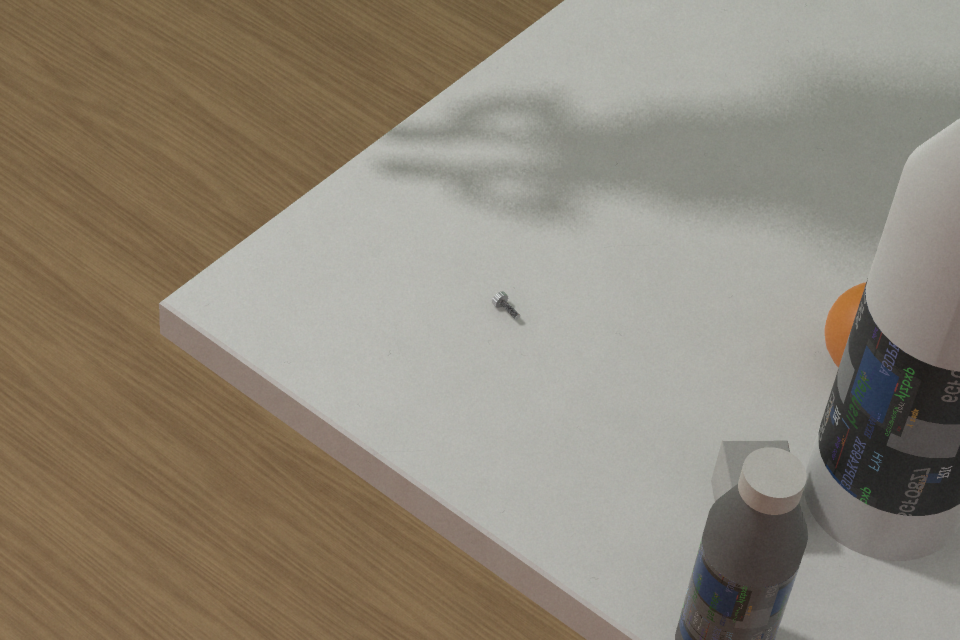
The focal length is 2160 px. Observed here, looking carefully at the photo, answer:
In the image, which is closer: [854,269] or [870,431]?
[870,431]

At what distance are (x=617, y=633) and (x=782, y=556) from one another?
130 mm

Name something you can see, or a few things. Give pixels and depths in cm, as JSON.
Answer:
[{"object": "bottle", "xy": [748, 553], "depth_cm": 101.9}]

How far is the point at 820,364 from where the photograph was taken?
1.25m

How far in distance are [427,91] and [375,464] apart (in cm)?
133.5

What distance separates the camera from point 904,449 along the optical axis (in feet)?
3.58

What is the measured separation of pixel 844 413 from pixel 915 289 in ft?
0.36

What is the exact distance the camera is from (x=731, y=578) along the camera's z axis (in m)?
1.03

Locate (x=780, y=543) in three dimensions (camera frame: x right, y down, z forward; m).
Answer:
(0.142, 0.105, 1.017)

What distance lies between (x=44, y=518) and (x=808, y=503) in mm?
1032

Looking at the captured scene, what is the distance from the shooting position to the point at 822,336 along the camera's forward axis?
49.75 inches

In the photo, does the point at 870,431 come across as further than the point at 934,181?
Yes

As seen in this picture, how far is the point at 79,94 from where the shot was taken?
2415 mm

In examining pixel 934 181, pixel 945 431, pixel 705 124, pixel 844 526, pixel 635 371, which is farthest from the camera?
pixel 705 124

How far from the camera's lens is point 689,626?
108.2 cm

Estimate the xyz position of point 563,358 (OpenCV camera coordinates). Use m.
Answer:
(0.048, 0.022, 1.234)

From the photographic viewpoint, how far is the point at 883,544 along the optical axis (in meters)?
1.15

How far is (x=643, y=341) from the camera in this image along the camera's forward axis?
4.095ft
